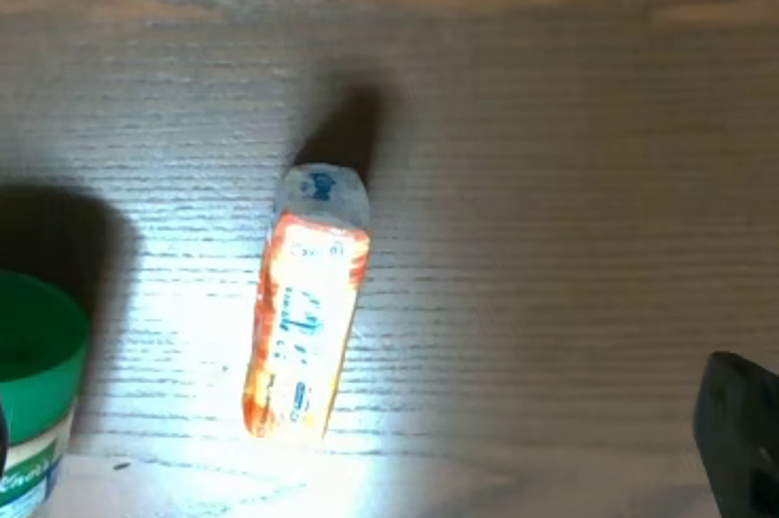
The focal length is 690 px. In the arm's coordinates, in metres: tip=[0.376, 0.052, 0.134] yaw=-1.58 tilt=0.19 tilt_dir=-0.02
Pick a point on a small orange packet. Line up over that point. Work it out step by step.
Small orange packet: at (314, 263)
Where the gripper would land: (335, 217)
Offset right in the image ~ -0.005 m
Offset up in the image ~ -0.012 m
Image right, in the arm's axes = (cos(yaw), sin(yaw)) = (cos(-1.58), sin(-1.58)) = (-0.009, -1.000)
Image up, in the arm's axes = (-sin(yaw), cos(yaw)) = (1.000, -0.009)
Move = offset right * image right + offset up * image up = -0.005 * (-0.009, -1.000) + (-0.012) * (1.000, -0.009) = (-0.012, 0.005) m
Goal = tip + move = (0.376, 0.052) + (-0.012, 0.005) = (0.364, 0.057) m
Length of the move = sqrt((-0.012)**2 + 0.005**2) = 0.013 m
Lined up before the move (within 0.02 m)? 0.013 < 0.02, so yes
